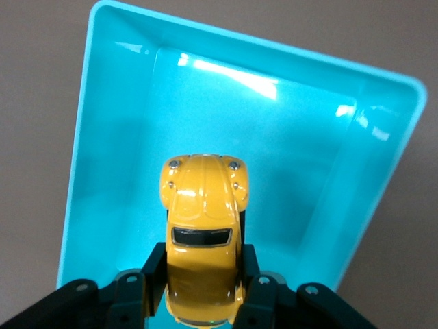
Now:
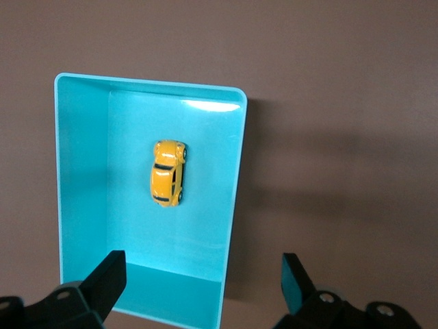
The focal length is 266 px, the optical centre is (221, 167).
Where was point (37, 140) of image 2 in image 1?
[42, 100]
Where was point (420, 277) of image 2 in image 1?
out of view
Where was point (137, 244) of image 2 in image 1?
hidden
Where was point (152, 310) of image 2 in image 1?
out of view
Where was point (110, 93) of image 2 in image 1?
[159, 51]
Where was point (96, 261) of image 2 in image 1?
[103, 274]
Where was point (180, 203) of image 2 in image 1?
hidden
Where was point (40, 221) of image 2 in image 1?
[30, 208]
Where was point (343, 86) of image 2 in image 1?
out of view
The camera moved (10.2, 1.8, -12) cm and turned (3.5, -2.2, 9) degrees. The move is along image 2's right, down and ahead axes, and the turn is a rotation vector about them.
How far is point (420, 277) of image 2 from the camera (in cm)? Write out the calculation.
In image 1: out of view, so can't triangulate
Depth by eye ≈ 39.3 cm
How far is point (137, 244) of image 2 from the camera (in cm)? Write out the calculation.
In image 1: hidden, so can't triangulate
Depth by eye ≈ 46.9 cm
